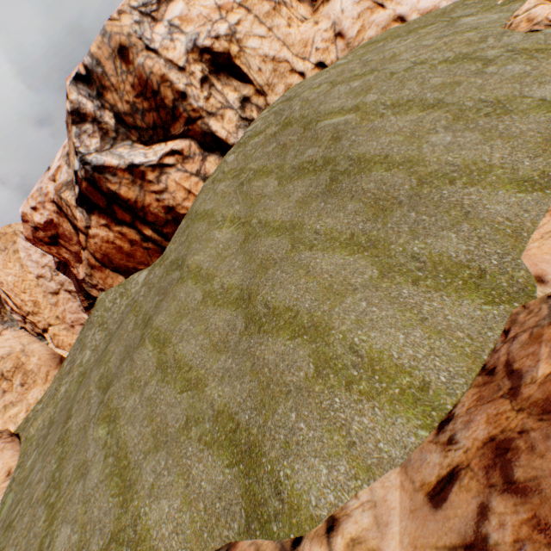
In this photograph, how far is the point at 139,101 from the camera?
63.4 feet

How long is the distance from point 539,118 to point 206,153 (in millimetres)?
17361

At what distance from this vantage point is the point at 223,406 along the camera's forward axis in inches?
287

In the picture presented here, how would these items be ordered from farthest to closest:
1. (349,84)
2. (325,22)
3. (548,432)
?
1. (325,22)
2. (349,84)
3. (548,432)

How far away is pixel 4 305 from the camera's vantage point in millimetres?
69000

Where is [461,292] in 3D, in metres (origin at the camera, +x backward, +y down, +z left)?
(-6.21, 0.38, -4.20)

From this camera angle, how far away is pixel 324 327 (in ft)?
22.2

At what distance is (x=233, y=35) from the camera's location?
59.8 feet

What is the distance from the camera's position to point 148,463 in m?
7.68

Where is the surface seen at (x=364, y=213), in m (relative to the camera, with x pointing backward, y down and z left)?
(-8.55, -1.94, -2.77)

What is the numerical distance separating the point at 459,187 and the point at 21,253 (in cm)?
7642

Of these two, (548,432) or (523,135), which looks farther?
(523,135)

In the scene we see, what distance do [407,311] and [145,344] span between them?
1029 cm

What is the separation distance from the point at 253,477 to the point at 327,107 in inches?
574

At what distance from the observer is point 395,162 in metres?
8.91

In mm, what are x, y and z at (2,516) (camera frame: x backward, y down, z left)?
(-14266, 12460, 14154)

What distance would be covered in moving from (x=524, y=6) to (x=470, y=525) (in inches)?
676

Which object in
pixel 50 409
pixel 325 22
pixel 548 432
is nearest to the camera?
pixel 548 432

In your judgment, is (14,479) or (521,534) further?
(14,479)

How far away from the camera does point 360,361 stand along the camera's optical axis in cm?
587

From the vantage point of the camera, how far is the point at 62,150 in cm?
2589

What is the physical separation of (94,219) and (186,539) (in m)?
24.1

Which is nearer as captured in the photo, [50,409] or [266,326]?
[266,326]
